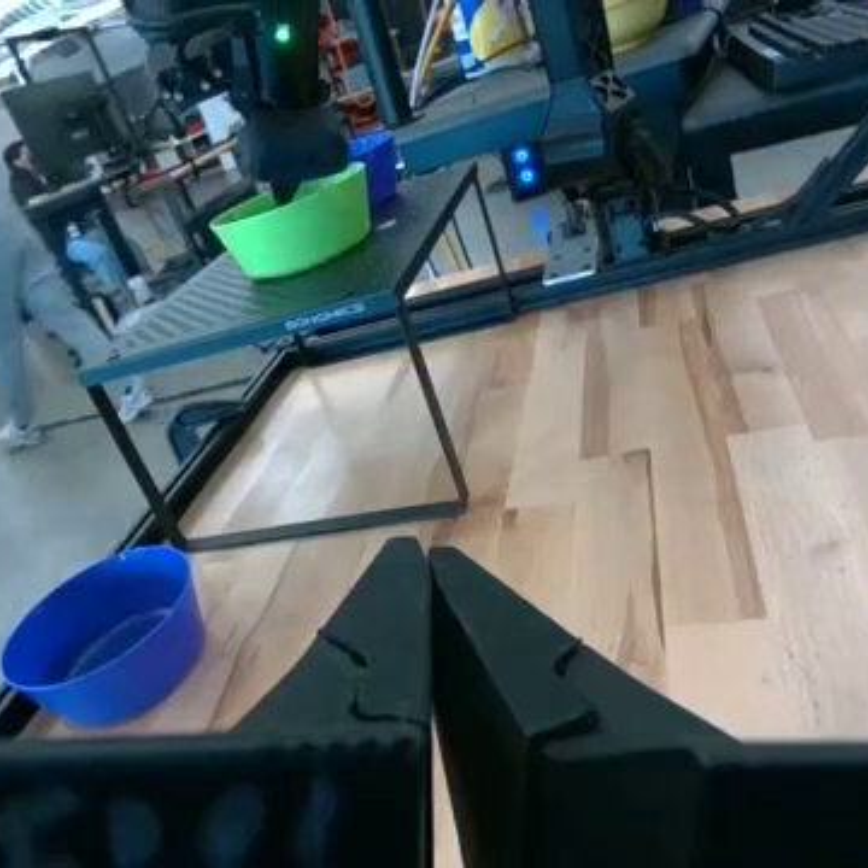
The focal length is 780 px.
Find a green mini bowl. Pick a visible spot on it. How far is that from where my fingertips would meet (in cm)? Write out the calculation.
Where the fingertips would meet: at (435, 578), depth ~ 11.0 cm
Green mini bowl: at (285, 239), depth ~ 52.6 cm
Ahead = object depth - fingertip depth = 52.6 - 11.0 = 41.6 cm
Right of the fingertips ~ -6.2 cm
Down from the fingertips ~ -15.4 cm
Distance = sqrt(ahead**2 + right**2 + down**2) = sqrt(41.6**2 + (-6.2)**2 + (-15.4)**2) = 44.8 cm
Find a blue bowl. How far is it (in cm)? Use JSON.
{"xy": [85, 628], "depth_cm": 49.9}
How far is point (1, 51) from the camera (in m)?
4.463
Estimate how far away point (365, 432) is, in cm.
64.0
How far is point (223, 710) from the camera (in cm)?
41.6
